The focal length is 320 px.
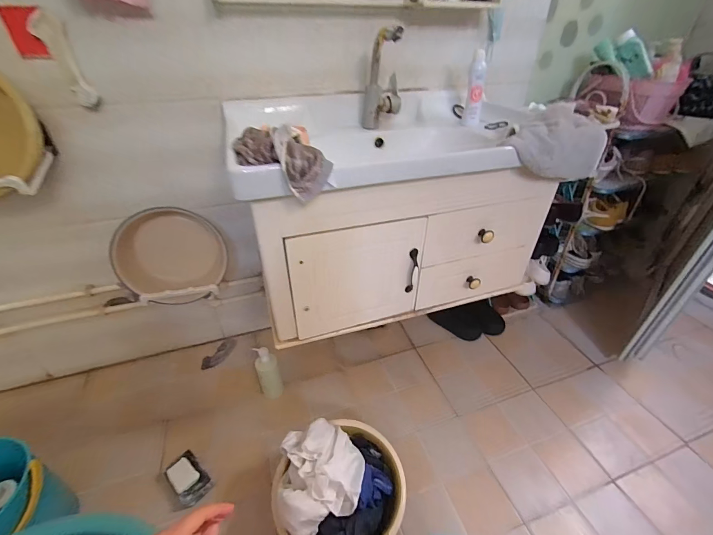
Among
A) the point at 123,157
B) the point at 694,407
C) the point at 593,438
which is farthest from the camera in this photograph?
the point at 694,407

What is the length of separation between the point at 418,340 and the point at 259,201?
0.985m

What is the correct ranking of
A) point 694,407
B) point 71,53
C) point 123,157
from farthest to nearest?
point 694,407
point 123,157
point 71,53

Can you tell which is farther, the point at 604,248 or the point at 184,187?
the point at 604,248

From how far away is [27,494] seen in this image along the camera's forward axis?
686 mm

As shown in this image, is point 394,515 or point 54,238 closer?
point 394,515

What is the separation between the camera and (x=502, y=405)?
109.7 centimetres

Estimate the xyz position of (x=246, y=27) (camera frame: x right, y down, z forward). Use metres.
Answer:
(-0.280, -0.610, 0.820)

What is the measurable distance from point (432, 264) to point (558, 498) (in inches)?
28.77

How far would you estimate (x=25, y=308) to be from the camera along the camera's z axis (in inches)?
38.52

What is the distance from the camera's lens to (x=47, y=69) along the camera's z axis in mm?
727

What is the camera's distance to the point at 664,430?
1041 mm

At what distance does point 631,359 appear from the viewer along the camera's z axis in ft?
3.902

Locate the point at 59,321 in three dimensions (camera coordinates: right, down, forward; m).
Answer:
(-0.963, 0.175, 1.046)

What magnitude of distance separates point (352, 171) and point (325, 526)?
861mm

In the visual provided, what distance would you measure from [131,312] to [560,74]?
5.626 feet

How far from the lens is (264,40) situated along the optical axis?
2.807 feet

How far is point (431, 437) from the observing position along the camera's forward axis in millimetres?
984

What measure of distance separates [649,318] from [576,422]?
45.3 centimetres

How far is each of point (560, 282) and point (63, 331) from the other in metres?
1.943

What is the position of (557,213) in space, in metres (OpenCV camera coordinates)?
(0.717, -0.192, 1.154)

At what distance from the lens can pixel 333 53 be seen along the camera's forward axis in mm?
925
